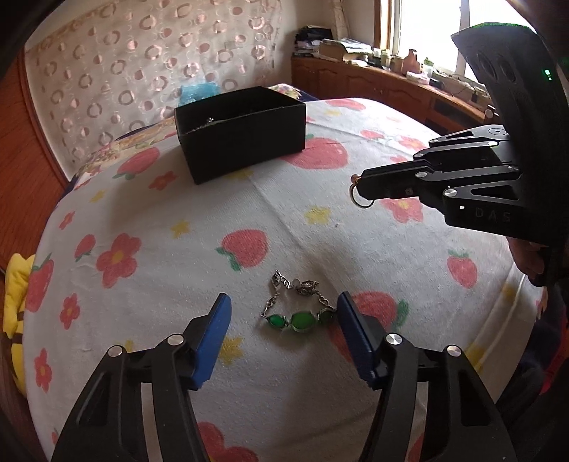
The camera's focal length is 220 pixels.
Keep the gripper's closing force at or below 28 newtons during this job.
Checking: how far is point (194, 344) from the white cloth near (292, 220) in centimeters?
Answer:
11.7 centimeters
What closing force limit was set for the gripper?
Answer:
28 newtons
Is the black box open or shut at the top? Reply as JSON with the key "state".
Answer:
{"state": "open"}
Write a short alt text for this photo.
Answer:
A green-beaded chain lies on a table with a strawberry-print cover, near black grippers and a box.
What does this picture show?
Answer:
A room with a table under a fruit and flower print cover, where a piece of beaded jewelry and a black box sit while a black gripper reaches in from the right.
